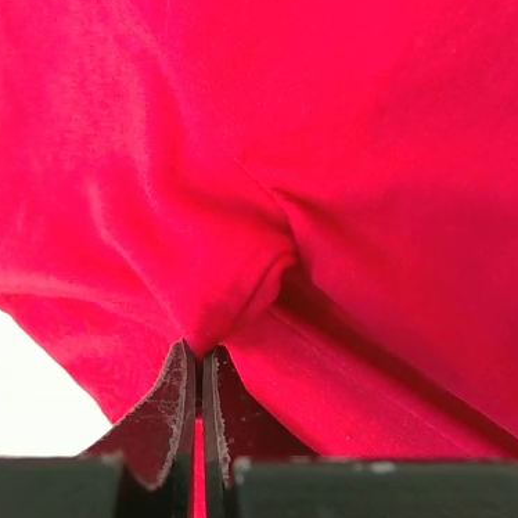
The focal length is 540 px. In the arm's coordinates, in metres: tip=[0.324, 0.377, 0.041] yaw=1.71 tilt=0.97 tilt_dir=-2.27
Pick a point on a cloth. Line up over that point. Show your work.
Cloth: pixel (358, 168)
Spot straight below the gripper: (235, 345)
Error right in the image ≈ 0.037 m
Error up in the image ≈ 0.050 m
Image right, in the arm's axes = (cos(yaw), sin(yaw)) = (cos(1.71), sin(1.71)) = (-0.139, 0.990)
Image up, in the arm's axes = (-sin(yaw), cos(yaw)) = (-0.990, -0.139)
Move = error right * image right + error up * image up = 0.037 * (-0.139, 0.990) + 0.050 * (-0.990, -0.139) = (-0.055, 0.030) m
Goal = tip + move = (0.324, 0.377) + (-0.055, 0.030) = (0.269, 0.407) m
Length of the move = sqrt((-0.055)^2 + 0.030^2) = 0.063 m
Lined up to begin with (within 0.02 m)? 0.063 >= 0.02, so no
